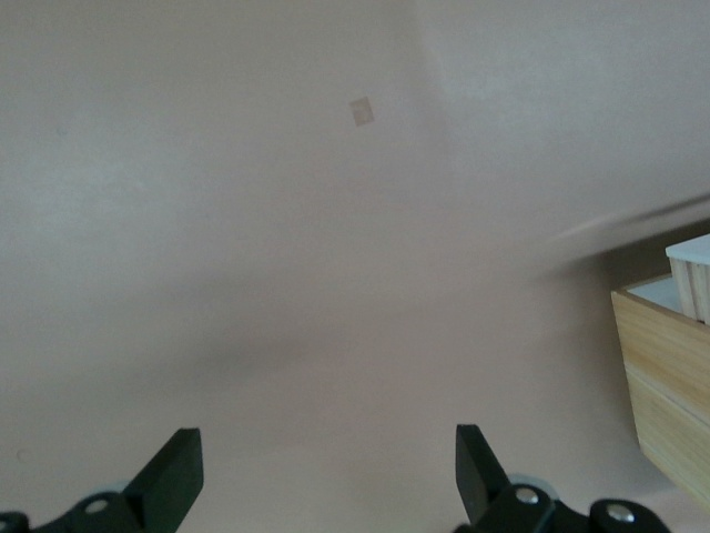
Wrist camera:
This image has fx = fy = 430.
Query: depth from camera for the cabinet at (666, 378)
Options: 500mm | 301mm | 182mm | 830mm
Result: 500mm
Query: How far is the cabinet at (666, 378) to the spot at pixel (345, 453)?
Options: 422mm | 194mm | 921mm
Result: 422mm
Query: From the camera, how far is the spot at pixel (279, 127)?
Options: 815mm | 341mm | 528mm | 221mm
Result: 528mm
